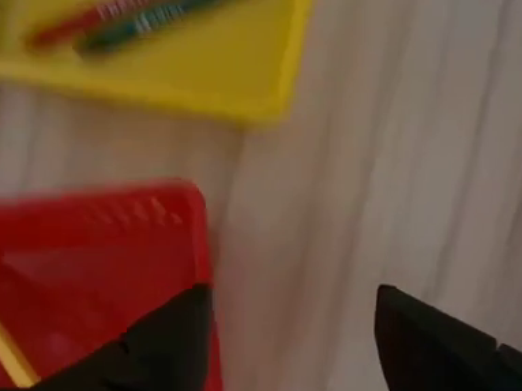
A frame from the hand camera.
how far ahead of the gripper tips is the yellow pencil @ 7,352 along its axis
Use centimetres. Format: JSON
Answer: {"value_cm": 3.9}
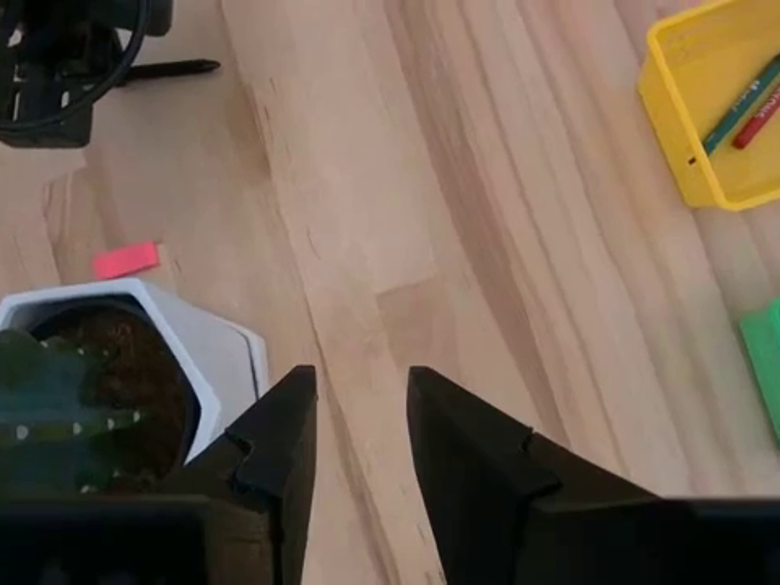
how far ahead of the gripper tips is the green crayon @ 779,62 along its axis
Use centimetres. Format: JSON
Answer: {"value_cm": 25.7}
